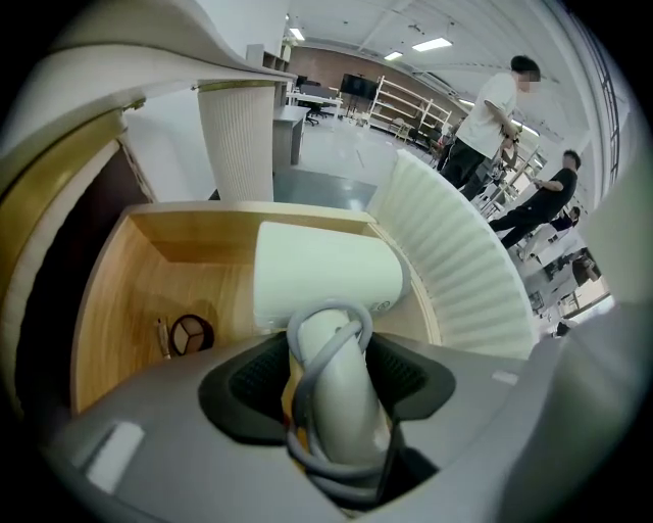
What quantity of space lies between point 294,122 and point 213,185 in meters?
0.845

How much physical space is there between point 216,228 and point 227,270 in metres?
0.074

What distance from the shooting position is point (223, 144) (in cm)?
42.6

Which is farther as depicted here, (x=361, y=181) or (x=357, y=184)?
(x=361, y=181)

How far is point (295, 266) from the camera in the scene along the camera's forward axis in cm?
7.3

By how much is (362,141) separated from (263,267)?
4511 mm

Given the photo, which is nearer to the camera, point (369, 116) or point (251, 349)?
point (251, 349)

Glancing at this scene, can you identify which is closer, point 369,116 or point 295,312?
point 295,312

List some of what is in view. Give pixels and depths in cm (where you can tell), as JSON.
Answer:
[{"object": "open wooden drawer", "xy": [122, 297]}, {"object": "hair dryer", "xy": [328, 271], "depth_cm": 7.9}]

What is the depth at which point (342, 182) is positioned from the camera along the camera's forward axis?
1.409 meters

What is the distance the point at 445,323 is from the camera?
0.322ft

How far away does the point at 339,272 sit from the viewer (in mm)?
81

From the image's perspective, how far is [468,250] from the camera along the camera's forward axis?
83 millimetres

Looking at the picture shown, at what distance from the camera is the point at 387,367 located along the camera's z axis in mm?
66

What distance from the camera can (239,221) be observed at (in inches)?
5.26

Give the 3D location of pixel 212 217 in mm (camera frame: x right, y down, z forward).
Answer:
(-107, -39, 125)

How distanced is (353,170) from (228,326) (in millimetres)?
2561

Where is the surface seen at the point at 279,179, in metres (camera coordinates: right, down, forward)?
(-0.410, -0.695, 1.246)
